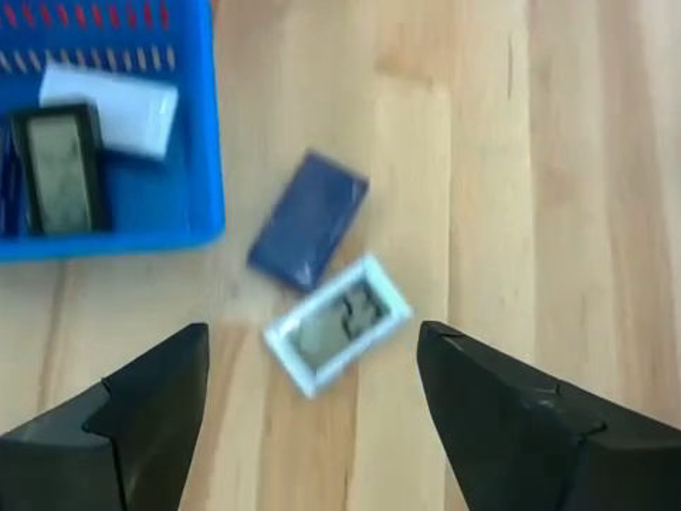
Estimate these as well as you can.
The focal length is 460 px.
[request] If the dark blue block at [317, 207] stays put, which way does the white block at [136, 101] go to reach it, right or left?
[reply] Right
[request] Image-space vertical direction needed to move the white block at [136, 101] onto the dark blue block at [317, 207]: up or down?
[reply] Down
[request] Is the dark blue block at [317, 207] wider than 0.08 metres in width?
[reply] No
